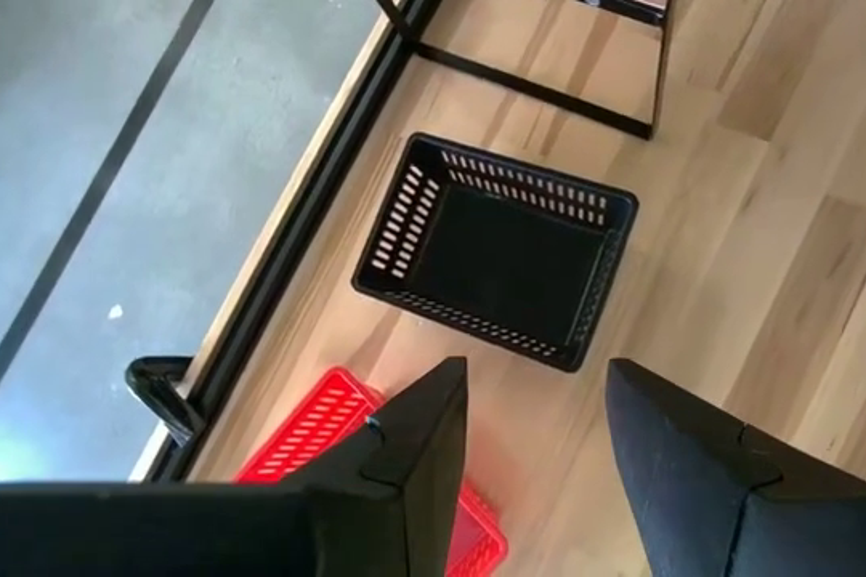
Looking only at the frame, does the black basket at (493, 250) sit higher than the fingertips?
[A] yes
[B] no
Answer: A
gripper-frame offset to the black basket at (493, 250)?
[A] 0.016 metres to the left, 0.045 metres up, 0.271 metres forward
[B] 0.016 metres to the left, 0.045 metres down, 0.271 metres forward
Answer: B
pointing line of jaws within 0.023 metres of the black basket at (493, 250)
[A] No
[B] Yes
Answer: A
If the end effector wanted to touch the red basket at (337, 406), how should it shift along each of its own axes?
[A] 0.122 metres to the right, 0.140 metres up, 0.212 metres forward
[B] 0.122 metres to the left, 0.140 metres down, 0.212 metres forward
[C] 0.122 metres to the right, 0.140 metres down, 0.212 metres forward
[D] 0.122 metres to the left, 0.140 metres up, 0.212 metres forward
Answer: B
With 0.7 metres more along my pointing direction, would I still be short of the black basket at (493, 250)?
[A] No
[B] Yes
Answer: A
